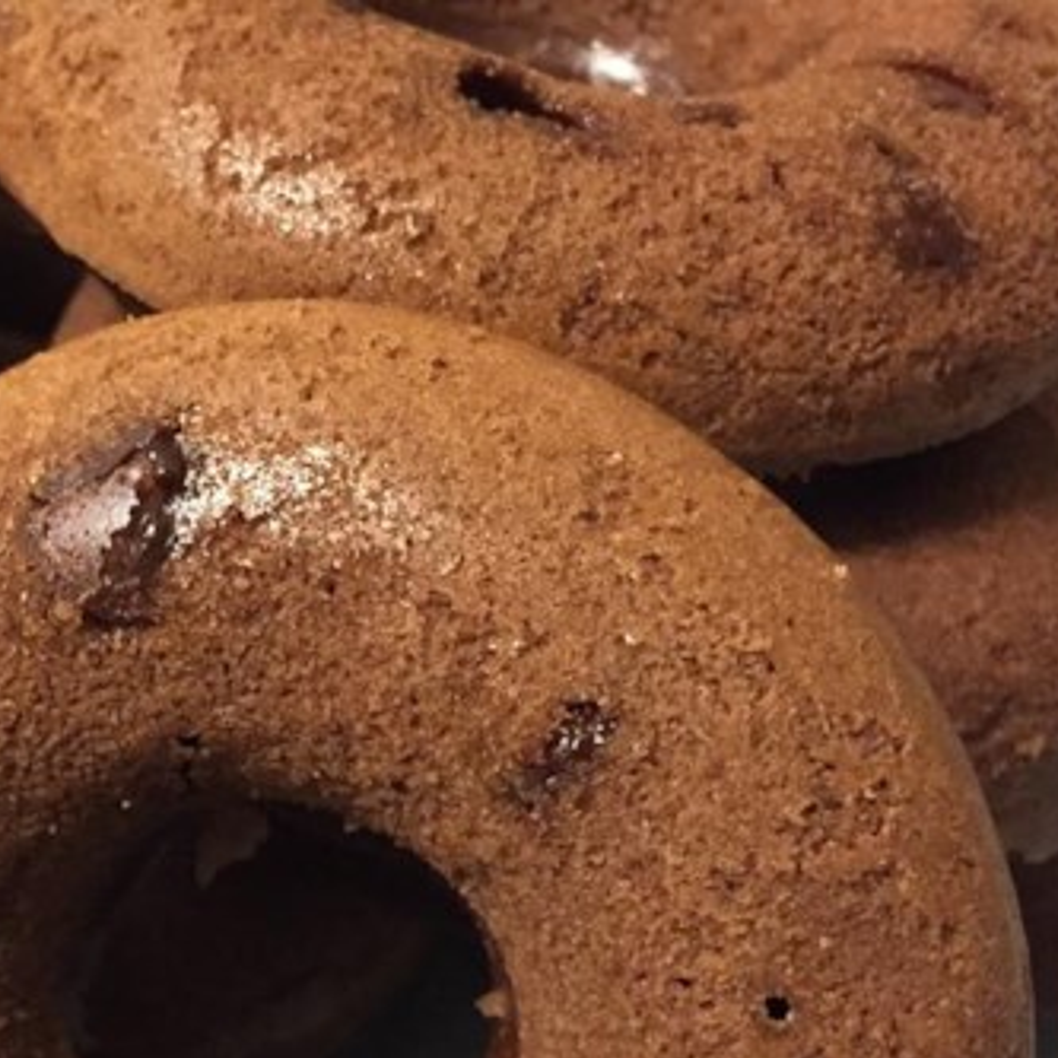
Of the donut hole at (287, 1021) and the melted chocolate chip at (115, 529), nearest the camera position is the melted chocolate chip.
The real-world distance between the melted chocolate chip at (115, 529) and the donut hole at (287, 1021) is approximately 44 mm.
